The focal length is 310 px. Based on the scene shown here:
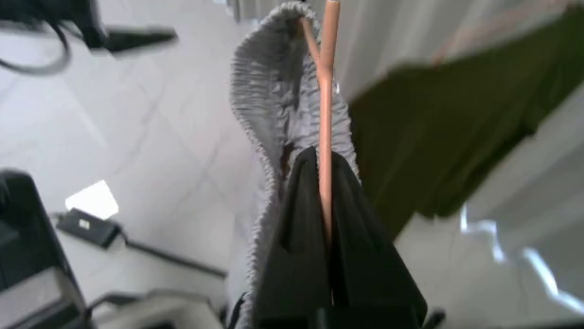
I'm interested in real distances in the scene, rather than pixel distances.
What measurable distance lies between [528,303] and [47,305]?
145.6 centimetres

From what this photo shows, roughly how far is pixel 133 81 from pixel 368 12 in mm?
1219

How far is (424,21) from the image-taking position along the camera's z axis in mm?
1074

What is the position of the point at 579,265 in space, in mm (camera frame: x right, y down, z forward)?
(993, 350, 1030)

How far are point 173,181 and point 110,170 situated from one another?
273 millimetres

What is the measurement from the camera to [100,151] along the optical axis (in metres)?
1.338

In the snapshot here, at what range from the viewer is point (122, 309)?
2.648 feet

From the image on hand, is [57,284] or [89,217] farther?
[89,217]

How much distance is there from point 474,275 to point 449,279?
11.0 cm

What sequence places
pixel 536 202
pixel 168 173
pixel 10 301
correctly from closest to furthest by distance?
pixel 10 301 → pixel 536 202 → pixel 168 173

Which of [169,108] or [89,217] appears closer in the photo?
[89,217]

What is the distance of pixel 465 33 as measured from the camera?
38.75 inches

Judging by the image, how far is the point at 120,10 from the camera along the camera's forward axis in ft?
6.369

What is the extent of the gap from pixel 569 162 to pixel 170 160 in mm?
1435

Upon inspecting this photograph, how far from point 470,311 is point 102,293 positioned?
1306 millimetres

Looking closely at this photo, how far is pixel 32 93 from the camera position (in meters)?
1.472

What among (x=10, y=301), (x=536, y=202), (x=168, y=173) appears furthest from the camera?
(x=168, y=173)

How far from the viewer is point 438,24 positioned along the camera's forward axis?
3.403ft

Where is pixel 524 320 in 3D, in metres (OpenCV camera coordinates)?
(0.854, 0.574, 1.093)

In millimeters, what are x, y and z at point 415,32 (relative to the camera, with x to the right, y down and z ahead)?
(458, -490, 1127)

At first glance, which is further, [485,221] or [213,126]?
[213,126]

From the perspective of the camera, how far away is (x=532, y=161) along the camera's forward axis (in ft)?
3.249

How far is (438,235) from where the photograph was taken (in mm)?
1253
